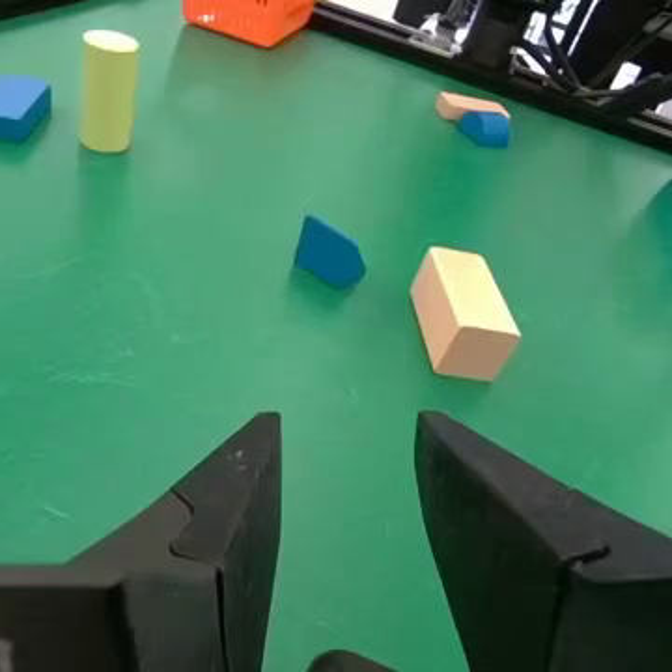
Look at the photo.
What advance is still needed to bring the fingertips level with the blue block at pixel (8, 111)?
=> 10.5 in.
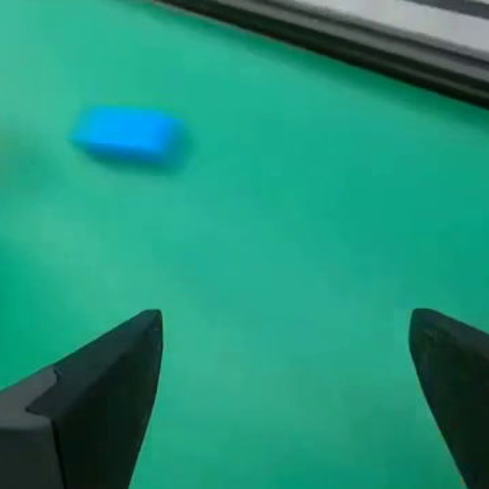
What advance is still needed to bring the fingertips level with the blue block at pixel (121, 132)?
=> 7.7 in.
